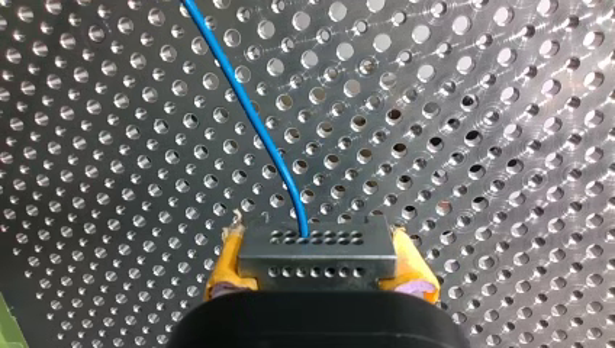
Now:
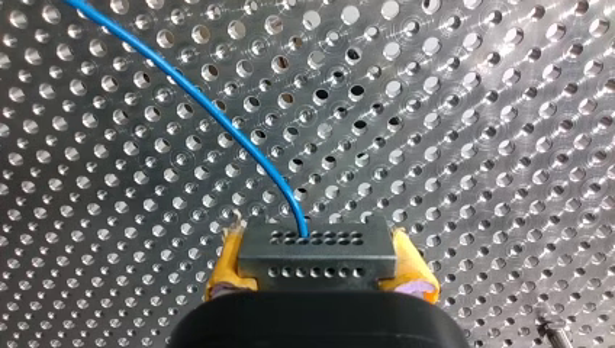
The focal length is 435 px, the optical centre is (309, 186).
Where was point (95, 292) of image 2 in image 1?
out of view
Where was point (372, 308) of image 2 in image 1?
on the gripper
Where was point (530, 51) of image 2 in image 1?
out of view
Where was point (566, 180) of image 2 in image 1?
out of view
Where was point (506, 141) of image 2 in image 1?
out of view
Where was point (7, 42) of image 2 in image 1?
[236, 130]
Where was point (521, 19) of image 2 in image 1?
out of view
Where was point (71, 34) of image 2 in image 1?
[300, 118]
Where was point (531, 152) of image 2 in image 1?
out of view
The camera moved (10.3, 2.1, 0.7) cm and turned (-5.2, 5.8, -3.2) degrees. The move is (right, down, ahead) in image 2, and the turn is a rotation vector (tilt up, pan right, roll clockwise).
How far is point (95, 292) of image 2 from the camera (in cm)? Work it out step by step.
In image 1: out of view, so can't triangulate
Depth: about 32.8 cm
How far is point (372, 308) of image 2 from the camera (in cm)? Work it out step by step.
In image 1: it moves with the camera, so can't triangulate
Depth: about 8.2 cm
